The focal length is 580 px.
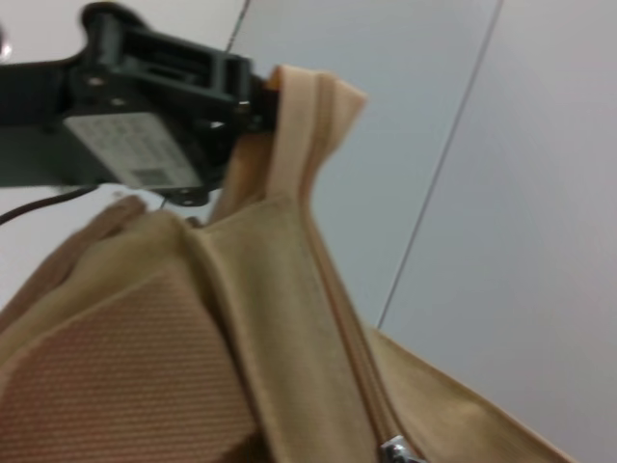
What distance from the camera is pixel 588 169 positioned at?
0.46 metres

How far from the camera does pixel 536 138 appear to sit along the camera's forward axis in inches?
19.55

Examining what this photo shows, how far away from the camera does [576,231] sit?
1.480ft

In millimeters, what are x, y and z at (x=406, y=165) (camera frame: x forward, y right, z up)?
(566, 89, 66)

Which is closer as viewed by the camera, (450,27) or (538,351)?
(538,351)

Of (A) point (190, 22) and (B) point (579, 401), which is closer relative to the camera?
(B) point (579, 401)

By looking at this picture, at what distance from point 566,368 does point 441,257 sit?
138 millimetres

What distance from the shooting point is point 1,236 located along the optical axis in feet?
2.28

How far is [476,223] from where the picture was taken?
1.656 ft

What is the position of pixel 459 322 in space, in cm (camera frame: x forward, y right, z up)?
(48.6, 12.0, -7.4)

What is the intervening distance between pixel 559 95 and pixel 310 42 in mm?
310

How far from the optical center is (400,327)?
51.7 cm

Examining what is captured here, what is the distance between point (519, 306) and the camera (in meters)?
0.46

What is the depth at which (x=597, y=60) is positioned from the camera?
19.17 inches

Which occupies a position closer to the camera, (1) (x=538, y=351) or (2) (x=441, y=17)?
(1) (x=538, y=351)

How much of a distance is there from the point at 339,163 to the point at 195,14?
0.32m

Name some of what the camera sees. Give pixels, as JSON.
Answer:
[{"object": "zipper", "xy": [346, 339]}]

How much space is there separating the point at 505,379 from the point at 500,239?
0.11 metres
